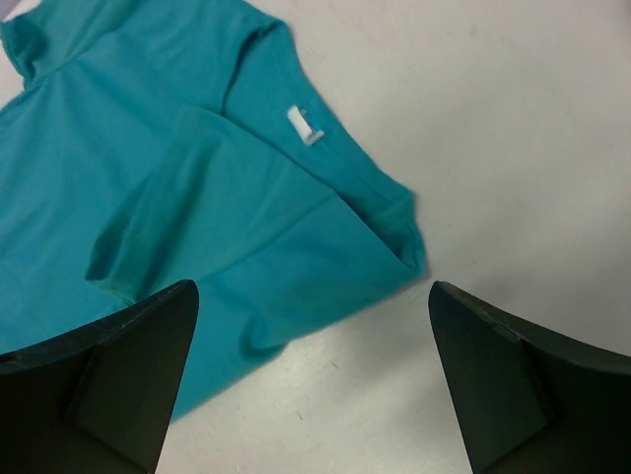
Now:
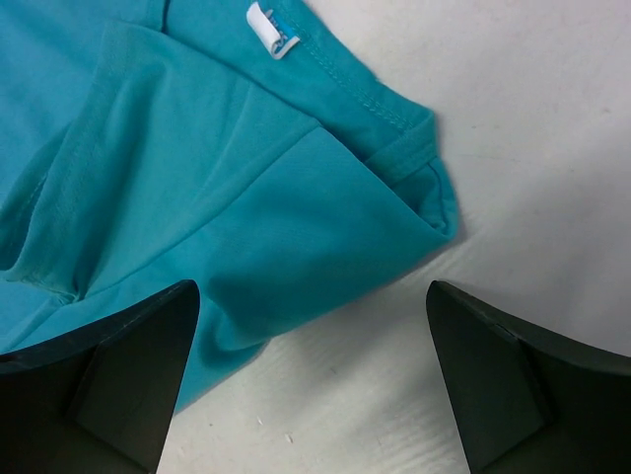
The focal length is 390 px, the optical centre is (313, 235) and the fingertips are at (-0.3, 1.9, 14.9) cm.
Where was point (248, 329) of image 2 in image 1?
[276, 332]
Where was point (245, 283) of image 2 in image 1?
[276, 300]
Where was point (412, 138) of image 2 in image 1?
[397, 208]
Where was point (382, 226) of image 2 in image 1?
[374, 265]
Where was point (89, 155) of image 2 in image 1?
[163, 200]
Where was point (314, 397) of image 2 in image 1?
[321, 387]
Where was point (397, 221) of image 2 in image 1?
[385, 262]
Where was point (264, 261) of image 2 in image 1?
[292, 284]
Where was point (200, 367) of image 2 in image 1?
[237, 360]
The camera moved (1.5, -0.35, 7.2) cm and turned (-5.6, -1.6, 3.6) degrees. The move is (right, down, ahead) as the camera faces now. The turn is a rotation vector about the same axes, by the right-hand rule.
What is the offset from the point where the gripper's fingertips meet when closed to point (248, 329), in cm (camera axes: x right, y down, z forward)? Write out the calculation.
Same point in image 1: (276, 332)
Lens distortion: small
Corrected for the turn = (276, 332) rotated by (5.6, 1.6, -3.6) degrees = (292, 294)
Shift in x = 292 - 248 = 44 px
Pixels from centre = 292 - 313 = -21 px
Depth = (focal length · move right - pixels from centre · move ahead) / shift = (390 · 1.5 - (-21) · 7.2) / 44 = (585 - (-151.2)) / 44 = 736.2 / 44 = 16.7 cm
Right of the camera = (x - centre x) · depth / focal length = (248 - 313) · 16.7 / 390 = -2.8 cm
Down from the camera = (y - centre y) · depth / focal length = (329 - 235) · 16.7 / 390 = 4.0 cm
Offset = (right, down, depth) - fingertips = (-2.8, 4.0, 16.7) - (-0.3, 1.9, 14.9) = (-2.5, 2.1, 1.8) cm
Between the fingers? no
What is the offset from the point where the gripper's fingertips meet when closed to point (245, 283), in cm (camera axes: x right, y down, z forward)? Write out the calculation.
Same point in image 1: (276, 300)
Lens distortion: small
Corrected for the turn = (276, 300) rotated by (5.6, 1.6, -3.6) degrees = (290, 263)
Shift in x = 290 - 245 = 45 px
Pixels from centre = 290 - 313 = -23 px
Depth = (focal length · move right - pixels from centre · move ahead) / shift = (390 · 1.5 - (-23) · 7.2) / 45 = (585 - (-165.6)) / 45 = 750.6 / 45 = 16.7 cm
Right of the camera = (x - centre x) · depth / focal length = (245 - 313) · 16.7 / 390 = -2.9 cm
Down from the camera = (y - centre y) · depth / focal length = (283 - 235) · 16.7 / 390 = 2.1 cm
Offset = (right, down, depth) - fingertips = (-2.9, 2.1, 16.7) - (-0.3, 1.9, 14.9) = (-2.6, 0.2, 1.8) cm
Between the fingers? maybe
